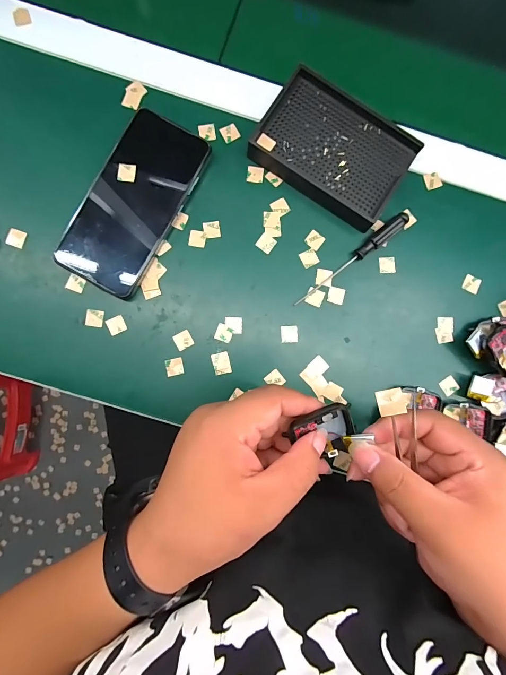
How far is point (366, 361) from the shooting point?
312mm

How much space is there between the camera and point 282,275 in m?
0.314

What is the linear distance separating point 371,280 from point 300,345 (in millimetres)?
92

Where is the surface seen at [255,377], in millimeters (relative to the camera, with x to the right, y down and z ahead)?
(3, 37, 308)

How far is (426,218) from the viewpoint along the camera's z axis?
325mm

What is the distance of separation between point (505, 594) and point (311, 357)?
19.7 cm

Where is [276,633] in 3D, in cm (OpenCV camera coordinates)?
(1.3, 16.9, 18.8)

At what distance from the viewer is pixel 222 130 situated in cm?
31.7

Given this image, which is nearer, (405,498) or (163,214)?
(405,498)

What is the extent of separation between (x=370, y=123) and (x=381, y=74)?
0.434ft

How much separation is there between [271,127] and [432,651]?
409 mm

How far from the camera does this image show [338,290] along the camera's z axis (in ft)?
1.035

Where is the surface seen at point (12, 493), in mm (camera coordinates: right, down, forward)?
(-703, 455, 965)

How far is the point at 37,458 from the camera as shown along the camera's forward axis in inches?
38.50

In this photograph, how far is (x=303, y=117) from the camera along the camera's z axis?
30.8 cm

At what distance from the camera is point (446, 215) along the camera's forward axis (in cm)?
32.7

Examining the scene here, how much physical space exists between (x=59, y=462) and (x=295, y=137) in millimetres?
1067

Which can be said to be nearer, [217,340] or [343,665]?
[343,665]

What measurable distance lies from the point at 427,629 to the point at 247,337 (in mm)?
242

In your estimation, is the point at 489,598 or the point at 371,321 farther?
the point at 371,321

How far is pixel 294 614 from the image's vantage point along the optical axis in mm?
205
